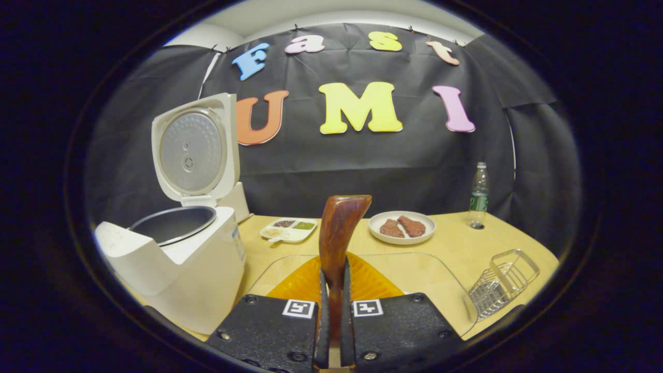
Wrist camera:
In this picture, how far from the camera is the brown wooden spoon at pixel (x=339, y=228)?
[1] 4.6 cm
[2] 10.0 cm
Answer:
2
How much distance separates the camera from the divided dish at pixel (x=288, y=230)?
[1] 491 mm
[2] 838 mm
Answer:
1
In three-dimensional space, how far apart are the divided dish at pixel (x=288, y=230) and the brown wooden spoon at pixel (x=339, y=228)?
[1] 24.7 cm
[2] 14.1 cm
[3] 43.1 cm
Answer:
3
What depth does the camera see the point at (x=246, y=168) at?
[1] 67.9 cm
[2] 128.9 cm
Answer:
1
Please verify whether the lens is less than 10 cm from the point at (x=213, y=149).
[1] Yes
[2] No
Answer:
2
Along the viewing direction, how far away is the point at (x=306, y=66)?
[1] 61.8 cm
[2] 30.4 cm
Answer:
1
